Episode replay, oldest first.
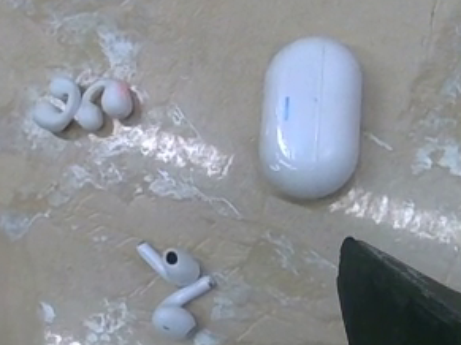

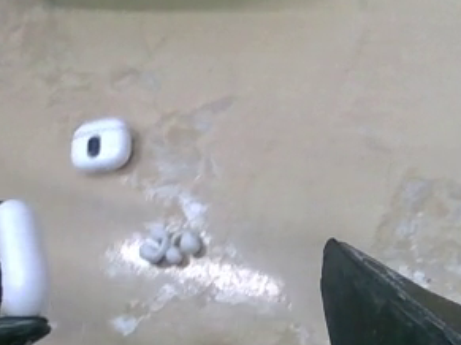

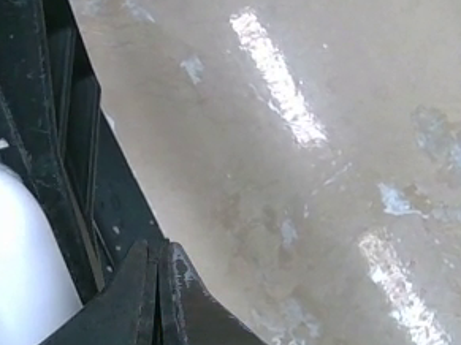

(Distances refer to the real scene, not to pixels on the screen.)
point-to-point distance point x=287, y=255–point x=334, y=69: 13 centimetres.
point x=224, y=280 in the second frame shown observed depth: 45 centimetres.
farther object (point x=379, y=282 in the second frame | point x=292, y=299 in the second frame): Point x=292, y=299 in the second frame.
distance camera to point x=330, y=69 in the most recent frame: 43 centimetres.
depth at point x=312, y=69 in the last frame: 43 centimetres.
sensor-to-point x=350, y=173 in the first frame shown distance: 25 centimetres.
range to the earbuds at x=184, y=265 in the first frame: 27 centimetres.
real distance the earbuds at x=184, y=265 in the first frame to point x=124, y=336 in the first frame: 4 centimetres.
